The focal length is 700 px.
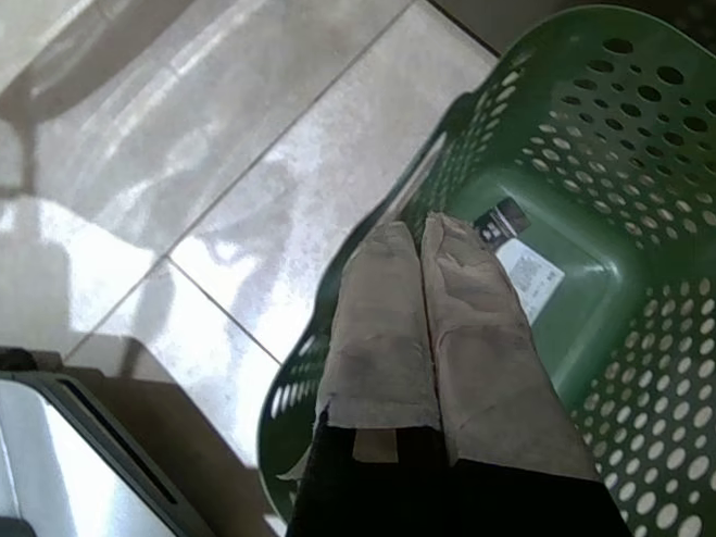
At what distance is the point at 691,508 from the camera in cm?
43.6

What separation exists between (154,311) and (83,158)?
0.175 metres

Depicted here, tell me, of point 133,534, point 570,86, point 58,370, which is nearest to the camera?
point 133,534

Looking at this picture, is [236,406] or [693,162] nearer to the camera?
[693,162]

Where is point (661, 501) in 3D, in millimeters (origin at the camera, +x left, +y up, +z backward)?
(-206, -159, -471)

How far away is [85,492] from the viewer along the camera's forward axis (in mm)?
446

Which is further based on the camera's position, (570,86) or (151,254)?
(151,254)

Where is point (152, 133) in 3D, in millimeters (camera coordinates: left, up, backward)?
(213, 140, -720)

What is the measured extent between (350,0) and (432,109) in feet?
0.480

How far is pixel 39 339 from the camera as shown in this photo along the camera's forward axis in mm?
699

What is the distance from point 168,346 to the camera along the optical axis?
2.301ft

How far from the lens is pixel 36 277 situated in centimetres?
70.4

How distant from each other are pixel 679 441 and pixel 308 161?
43.2cm

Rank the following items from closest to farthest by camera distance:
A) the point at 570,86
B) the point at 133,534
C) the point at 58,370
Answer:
the point at 133,534, the point at 570,86, the point at 58,370

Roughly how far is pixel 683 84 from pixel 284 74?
0.414 metres

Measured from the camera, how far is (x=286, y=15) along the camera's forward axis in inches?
28.96

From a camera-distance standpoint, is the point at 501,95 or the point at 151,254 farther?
the point at 151,254

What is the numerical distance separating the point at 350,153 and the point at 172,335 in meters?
0.260

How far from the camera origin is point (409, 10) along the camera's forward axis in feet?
2.429

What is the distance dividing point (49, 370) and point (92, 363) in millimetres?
44

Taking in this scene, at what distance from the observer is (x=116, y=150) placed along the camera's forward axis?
717 millimetres

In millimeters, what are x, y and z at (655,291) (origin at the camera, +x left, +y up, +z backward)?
(-284, -22, -661)

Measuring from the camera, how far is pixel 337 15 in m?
0.737
